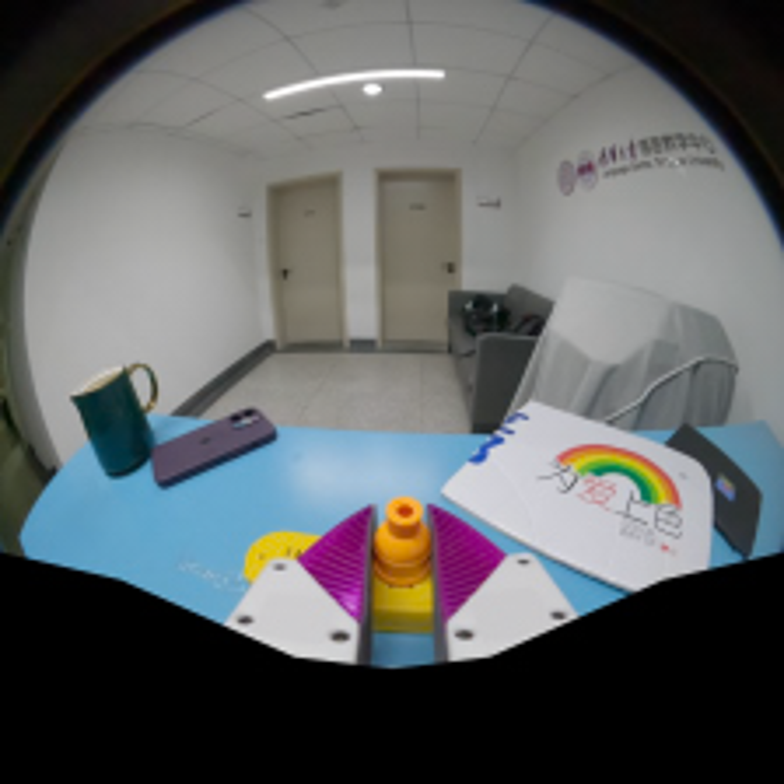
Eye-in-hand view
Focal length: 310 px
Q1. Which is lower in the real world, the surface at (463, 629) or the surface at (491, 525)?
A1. The surface at (491, 525) is lower.

